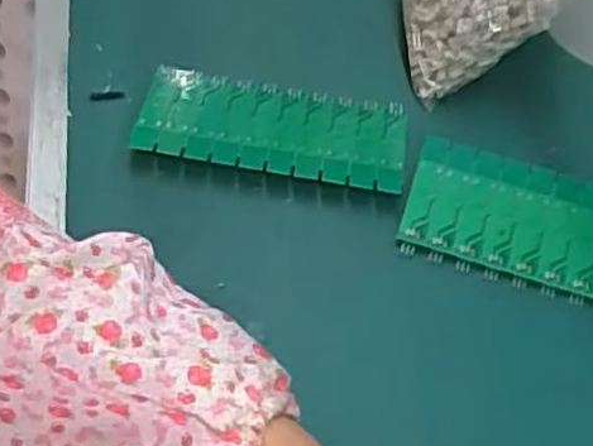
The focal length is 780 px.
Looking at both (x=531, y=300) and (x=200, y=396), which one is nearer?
(x=200, y=396)

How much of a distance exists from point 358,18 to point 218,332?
12.06 inches

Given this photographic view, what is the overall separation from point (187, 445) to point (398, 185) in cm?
18.1

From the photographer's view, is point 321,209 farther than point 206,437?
Yes

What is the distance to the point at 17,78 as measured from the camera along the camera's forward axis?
1.091m

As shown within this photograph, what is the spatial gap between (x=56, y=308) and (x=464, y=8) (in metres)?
0.258

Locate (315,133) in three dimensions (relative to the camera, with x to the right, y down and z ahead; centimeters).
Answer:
(1.0, -4.7, 40.7)

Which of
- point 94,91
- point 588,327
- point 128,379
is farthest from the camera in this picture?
point 94,91

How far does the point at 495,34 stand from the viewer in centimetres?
41.1

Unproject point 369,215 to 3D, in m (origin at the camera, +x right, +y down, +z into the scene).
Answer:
(0.037, -0.004, 0.389)

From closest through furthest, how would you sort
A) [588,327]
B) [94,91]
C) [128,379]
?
1. [128,379]
2. [588,327]
3. [94,91]

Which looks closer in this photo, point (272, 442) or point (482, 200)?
point (272, 442)

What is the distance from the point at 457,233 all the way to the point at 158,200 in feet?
0.491

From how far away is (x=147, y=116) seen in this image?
39.9 cm

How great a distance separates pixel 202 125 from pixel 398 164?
0.337ft

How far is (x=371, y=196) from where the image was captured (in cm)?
38.9

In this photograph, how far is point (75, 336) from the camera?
26.2 cm

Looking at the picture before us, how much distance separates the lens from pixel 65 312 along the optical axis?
26.8 centimetres

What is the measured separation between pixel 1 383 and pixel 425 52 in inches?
10.88

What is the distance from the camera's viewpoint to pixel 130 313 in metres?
0.274

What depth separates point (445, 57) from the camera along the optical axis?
421mm

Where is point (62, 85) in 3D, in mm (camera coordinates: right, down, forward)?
(-127, -75, 425)

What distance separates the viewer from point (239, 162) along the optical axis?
0.391 metres
